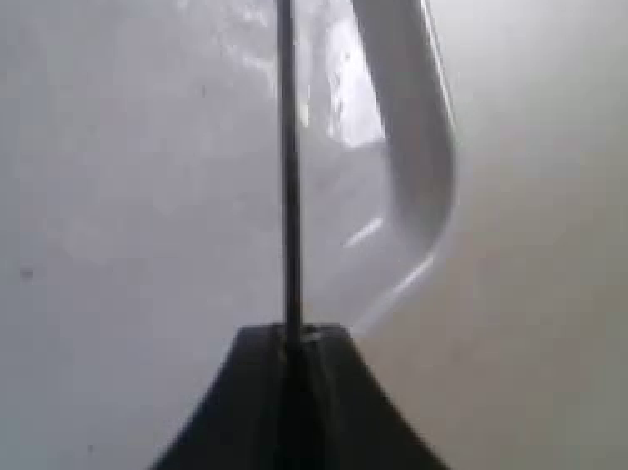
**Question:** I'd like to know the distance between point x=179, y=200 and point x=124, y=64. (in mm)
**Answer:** 30

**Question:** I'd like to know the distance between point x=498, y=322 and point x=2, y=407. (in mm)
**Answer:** 163

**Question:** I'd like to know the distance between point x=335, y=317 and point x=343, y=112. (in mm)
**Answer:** 51

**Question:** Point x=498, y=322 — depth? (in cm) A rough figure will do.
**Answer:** 26

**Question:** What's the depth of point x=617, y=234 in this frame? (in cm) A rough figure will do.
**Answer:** 32

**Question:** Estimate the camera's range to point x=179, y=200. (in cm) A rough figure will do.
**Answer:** 17

